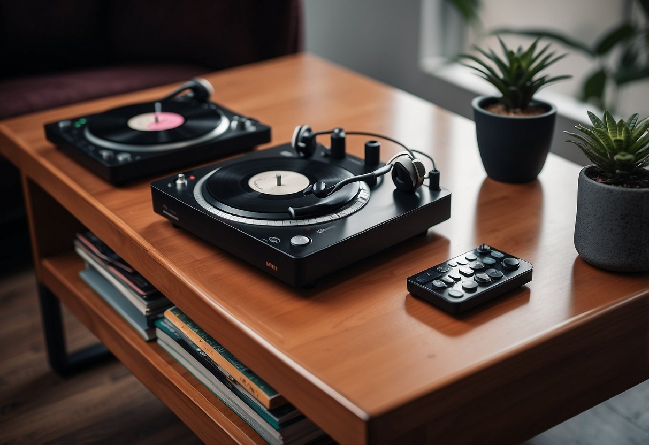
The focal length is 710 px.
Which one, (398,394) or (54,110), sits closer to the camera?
(398,394)

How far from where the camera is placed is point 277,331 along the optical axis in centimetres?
79

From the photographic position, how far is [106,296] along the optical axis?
1243 millimetres

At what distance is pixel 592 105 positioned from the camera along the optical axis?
2395mm

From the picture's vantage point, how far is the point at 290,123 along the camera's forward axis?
141 centimetres

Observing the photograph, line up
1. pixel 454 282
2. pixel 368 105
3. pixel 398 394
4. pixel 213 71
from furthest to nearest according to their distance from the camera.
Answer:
pixel 213 71 → pixel 368 105 → pixel 454 282 → pixel 398 394

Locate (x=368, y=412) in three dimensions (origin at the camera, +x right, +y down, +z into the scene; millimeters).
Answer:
(40, 174, 654)

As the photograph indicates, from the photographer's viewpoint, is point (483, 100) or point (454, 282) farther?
point (483, 100)

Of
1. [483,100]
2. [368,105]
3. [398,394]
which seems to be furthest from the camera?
[368,105]

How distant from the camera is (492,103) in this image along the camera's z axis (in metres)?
1.20

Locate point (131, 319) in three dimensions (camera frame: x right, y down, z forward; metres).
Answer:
(-0.31, 0.16, 1.16)

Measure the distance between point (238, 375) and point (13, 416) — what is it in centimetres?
80

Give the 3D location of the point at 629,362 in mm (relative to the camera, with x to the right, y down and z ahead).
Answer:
(375, 172, 878)

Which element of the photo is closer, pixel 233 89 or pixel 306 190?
pixel 306 190

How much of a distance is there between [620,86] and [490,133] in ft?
4.69

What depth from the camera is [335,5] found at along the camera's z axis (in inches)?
115

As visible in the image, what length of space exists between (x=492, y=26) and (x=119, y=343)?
2.10m

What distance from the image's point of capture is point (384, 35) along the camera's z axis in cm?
284

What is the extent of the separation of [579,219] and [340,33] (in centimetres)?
223

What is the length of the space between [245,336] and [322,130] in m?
0.64

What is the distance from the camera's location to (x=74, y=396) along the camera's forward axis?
1530mm

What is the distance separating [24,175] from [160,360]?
54cm

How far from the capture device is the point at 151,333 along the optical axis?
3.73 feet
